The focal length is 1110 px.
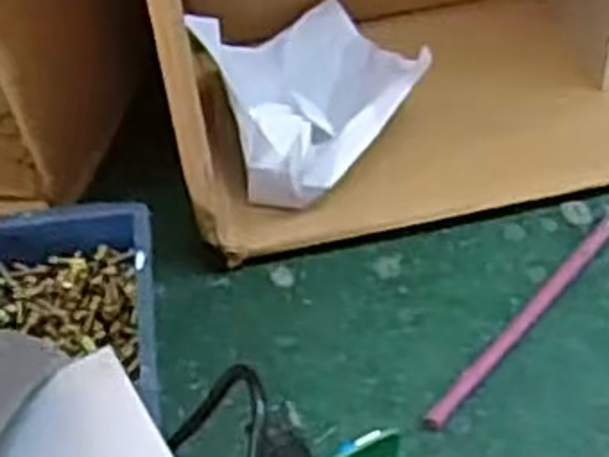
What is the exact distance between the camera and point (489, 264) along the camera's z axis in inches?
22.16

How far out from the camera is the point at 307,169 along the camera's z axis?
552 mm

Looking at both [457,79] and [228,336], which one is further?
[457,79]

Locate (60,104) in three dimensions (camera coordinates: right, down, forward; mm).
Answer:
(-121, -61, 548)

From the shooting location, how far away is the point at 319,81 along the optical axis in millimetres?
640

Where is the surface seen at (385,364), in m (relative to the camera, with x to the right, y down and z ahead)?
(0.039, 0.065, 0.530)

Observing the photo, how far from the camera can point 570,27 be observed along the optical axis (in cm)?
64.6

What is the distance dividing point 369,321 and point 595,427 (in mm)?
117

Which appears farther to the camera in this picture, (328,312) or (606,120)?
(606,120)

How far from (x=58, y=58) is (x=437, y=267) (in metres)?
0.214

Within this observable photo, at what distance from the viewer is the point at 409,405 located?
20.26 inches

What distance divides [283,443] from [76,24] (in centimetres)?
26.9

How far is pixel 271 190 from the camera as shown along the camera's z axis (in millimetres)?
571

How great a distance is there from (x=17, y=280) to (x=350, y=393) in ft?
0.555

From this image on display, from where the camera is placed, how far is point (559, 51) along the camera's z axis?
0.647 meters

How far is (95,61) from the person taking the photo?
1.794ft

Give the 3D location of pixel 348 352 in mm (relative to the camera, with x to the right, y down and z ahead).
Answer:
(21, 60, 535)

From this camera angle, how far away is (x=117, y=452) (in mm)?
344

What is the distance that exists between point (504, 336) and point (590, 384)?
1.75 inches

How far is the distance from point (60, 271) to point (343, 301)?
0.140 metres
